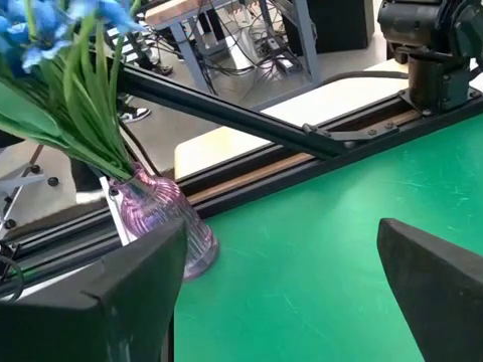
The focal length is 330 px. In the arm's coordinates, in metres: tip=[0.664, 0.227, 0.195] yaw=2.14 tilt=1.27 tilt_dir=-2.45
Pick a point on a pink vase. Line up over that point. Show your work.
Pink vase: pixel (154, 202)
Going straight down, the gripper lands: below the picture
Gap right in the picture ≈ -0.139 m
Gap up in the picture ≈ 0.143 m
Picture right, in the arm's axes = (cos(yaw), sin(yaw)) = (cos(2.14), sin(2.14)) = (-0.539, 0.842)
Picture up, in the arm's axes = (-sin(yaw), cos(yaw)) = (-0.842, -0.539)
Move = gap right × picture right + gap up × picture up = -0.139 × (-0.539, 0.842) + 0.143 × (-0.842, -0.539) = (-0.045, -0.194) m
New position = tip + move = (0.664, 0.227) + (-0.045, -0.194) = (0.619, 0.033) m
Length of the move = √((-0.045)² + (-0.194)²) = 0.199 m
Lined up before moving (within 0.02 m)? 0.199 ≥ 0.02, so no
